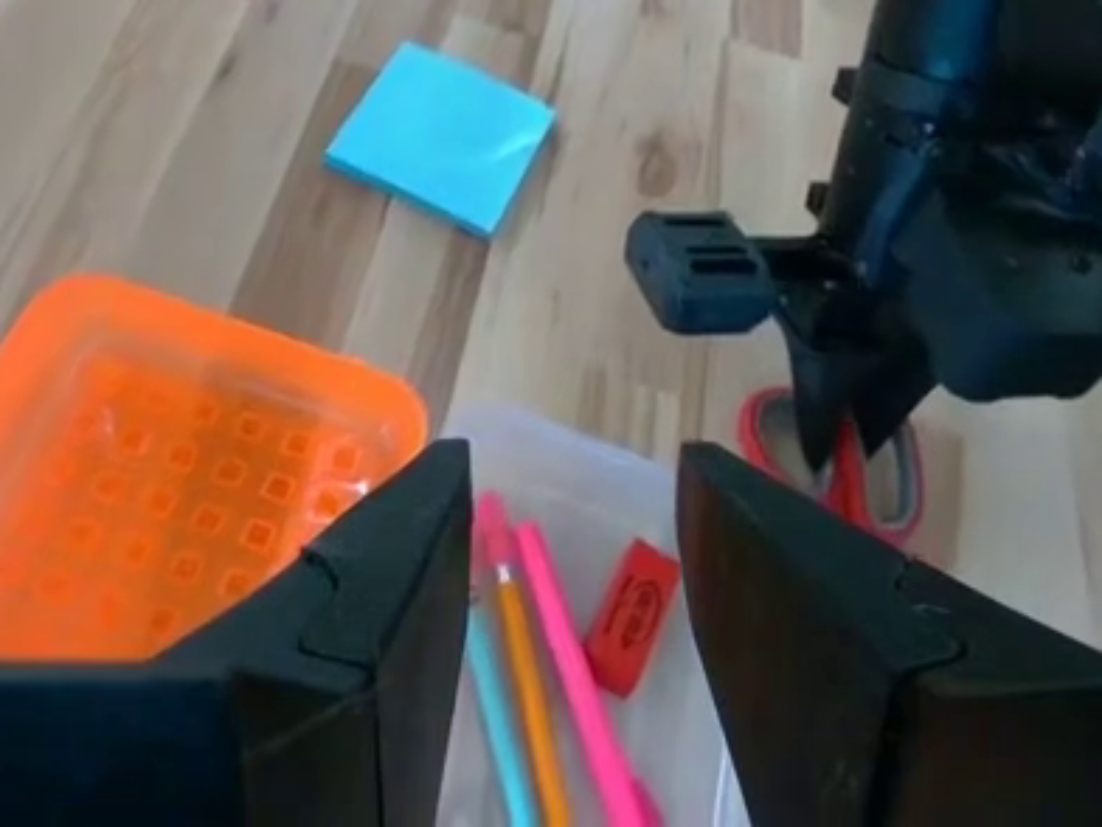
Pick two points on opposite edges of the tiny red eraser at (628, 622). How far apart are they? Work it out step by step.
Actual span ≈ 4.9 cm
Edge pixels: (599, 685), (661, 553)
Span in pixels = sqrt((661 - 599)^2 + (685 - 553)^2) = 146 px
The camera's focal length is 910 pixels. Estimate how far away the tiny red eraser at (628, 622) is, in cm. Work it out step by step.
Depth = focal length * actual span / span in pixels = 910 * 4.9 / 146 = 30.5 cm
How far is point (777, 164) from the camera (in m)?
0.438
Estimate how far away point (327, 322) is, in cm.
34.8
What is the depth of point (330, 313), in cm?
35.0
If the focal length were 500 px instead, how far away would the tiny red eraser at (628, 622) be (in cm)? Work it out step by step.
Depth = focal length * actual span / span in pixels = 500 * 4.9 / 146 = 16.8 cm
